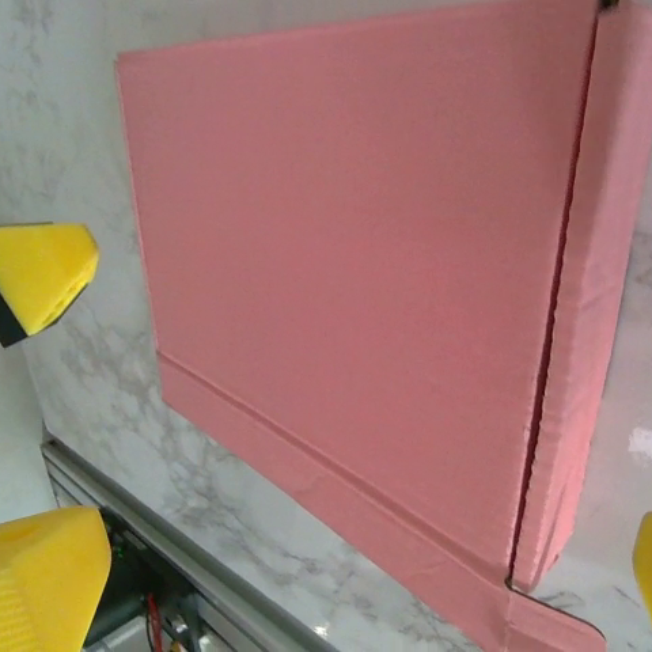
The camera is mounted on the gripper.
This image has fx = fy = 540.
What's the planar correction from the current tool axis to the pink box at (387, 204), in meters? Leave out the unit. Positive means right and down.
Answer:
[0.003, -0.046]
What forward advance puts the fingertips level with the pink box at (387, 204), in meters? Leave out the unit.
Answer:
0.058
